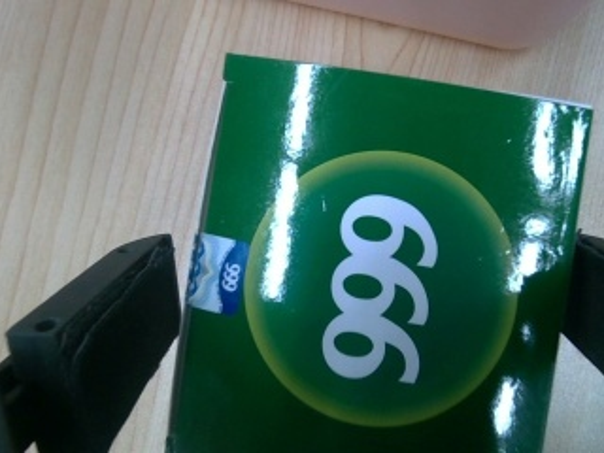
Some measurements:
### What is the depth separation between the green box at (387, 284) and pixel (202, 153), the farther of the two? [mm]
82 millimetres

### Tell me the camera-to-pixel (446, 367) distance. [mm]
71 millimetres

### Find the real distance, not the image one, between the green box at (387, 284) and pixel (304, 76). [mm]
45 millimetres

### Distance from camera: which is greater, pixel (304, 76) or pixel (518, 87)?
Pixel (518, 87)

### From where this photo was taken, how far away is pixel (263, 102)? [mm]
83 millimetres

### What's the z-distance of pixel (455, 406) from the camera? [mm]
71 millimetres

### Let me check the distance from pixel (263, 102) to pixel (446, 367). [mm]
61 millimetres

